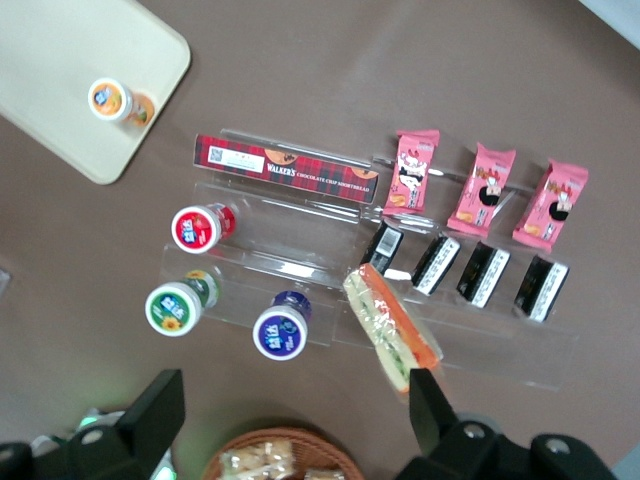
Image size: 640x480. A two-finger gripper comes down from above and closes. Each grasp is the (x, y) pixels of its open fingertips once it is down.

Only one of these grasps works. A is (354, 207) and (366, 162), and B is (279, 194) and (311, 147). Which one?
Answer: B

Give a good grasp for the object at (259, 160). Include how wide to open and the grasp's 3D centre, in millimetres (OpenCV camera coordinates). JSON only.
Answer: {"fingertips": [[283, 192], [292, 146]], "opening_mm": 62, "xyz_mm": [-49, -96, 519]}

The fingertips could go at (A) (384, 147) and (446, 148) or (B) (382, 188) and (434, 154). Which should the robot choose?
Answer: A

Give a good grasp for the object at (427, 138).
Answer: [[388, 148], [428, 193]]

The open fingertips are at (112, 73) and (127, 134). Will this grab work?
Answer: Yes

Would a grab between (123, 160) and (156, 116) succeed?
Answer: No

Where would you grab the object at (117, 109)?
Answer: [[114, 129], [126, 77]]

